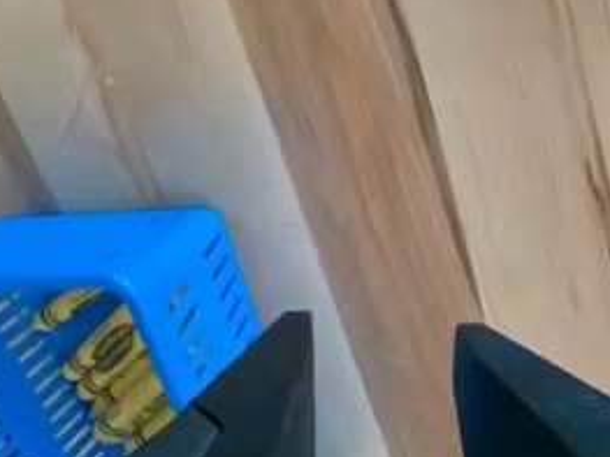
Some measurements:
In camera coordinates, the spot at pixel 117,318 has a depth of 256 mm.
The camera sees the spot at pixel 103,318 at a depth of 270 mm.
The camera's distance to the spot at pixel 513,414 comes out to 81 mm.
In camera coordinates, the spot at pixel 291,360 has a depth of 89 mm.
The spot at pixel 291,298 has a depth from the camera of 231 mm.
